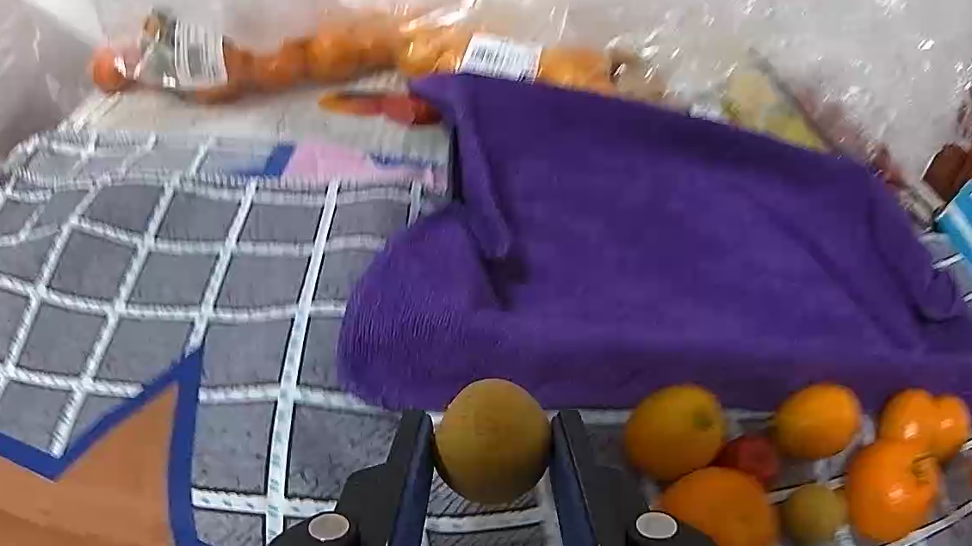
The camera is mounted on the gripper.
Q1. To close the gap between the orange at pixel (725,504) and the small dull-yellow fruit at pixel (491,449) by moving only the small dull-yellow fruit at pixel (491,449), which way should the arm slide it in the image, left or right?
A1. right

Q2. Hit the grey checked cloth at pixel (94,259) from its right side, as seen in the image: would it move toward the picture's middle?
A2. no

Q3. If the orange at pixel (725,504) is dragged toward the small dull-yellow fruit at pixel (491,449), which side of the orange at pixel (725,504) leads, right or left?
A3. left

